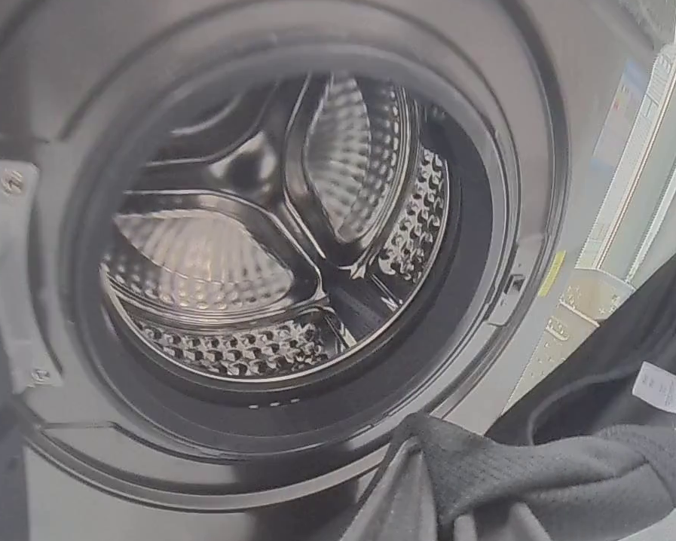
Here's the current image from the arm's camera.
Guess how far the spot at x=255, y=401 is from the lens. Measure in inches. Roughly is fine.
Around 15 in.

I'd like to know which is nearer the camera: the spot at x=548, y=62 or the spot at x=333, y=278.
The spot at x=548, y=62.

Of the spot at x=289, y=406 and the spot at x=242, y=192, which is a longer way from the camera?
The spot at x=242, y=192.

Guess how far the spot at x=484, y=209 is from the lens. Measure in inches. Roughly is fine.
Around 12 in.

